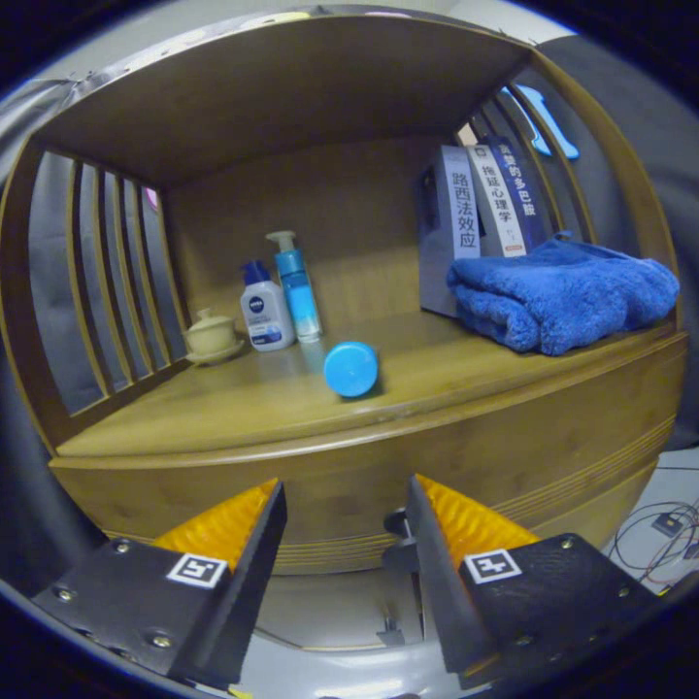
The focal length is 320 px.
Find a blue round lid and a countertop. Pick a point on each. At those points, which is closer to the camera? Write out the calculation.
Blue round lid: pixel (351, 368), depth: about 18.1 cm
Countertop: pixel (263, 398), depth: about 22.3 cm
Depths: 18.1 < 22.3
Answer: blue round lid
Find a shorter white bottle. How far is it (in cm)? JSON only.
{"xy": [266, 309], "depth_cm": 41.1}
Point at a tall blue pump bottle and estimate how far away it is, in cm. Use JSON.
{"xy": [295, 285], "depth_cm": 42.6}
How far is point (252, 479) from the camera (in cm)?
15.0
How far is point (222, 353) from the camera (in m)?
0.41
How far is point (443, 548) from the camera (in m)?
0.08
